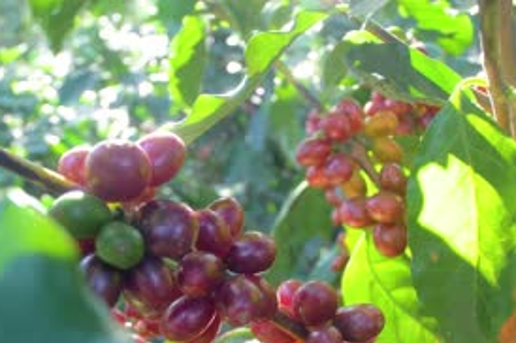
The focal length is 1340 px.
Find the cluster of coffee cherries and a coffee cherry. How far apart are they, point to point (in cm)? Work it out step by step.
Cluster of coffee cherries: pixel (162, 244), depth ≈ 31.7 cm
Coffee cherry: pixel (117, 170), depth ≈ 31.4 cm
Gap in the image plane ≈ 2.0 cm
Depth gap = 31.7 - 31.4 = 0.3 cm
Distance = √(gap in the image plane² + depth gap²) = √(2.0² + 0.3²) = 2.0 cm
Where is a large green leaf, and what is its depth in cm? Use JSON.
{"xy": [467, 228], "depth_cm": 38.1}
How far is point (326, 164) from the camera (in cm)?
48.5
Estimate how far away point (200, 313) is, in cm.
34.0
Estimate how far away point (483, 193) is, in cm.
37.8
